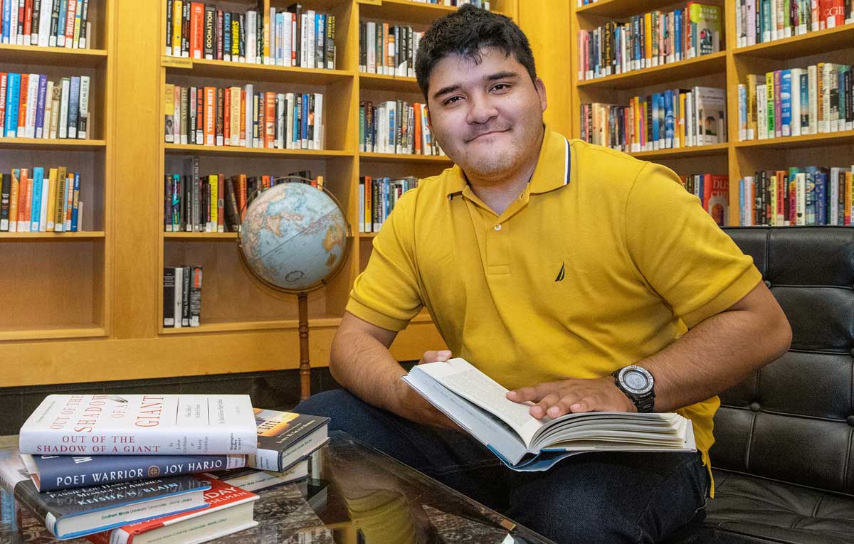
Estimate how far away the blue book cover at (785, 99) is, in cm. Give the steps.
Edges: (785, 70), (786, 136)
Real size ~ 27.1 cm
Apparent size = sqrt((786 - 785)**2 + (136 - 70)**2) = 66 px
Focal length ~ 760 px
Depth = focal length * real size / apparent size = 760 * 27.1 / 66 = 312.1 cm
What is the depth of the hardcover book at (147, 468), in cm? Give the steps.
Edges: (25, 466), (245, 466)
Real size ~ 27.7 cm
Apparent size = 245 - 25 = 220 px
Depth = focal length * real size / apparent size = 760 * 27.7 / 220 = 95.7 cm
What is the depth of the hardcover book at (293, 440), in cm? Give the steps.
Edges: (257, 438), (328, 438)
Real size ~ 10.6 cm
Apparent size = 328 - 257 = 71 px
Depth = focal length * real size / apparent size = 760 * 10.6 / 71 = 113.5 cm
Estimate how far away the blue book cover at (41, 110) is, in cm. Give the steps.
Edges: (43, 75), (38, 137)
Real size ~ 26.8 cm
Apparent size = sqrt((43 - 38)**2 + (137 - 75)**2) = 62 px
Depth = focal length * real size / apparent size = 760 * 26.8 / 62 = 328.5 cm
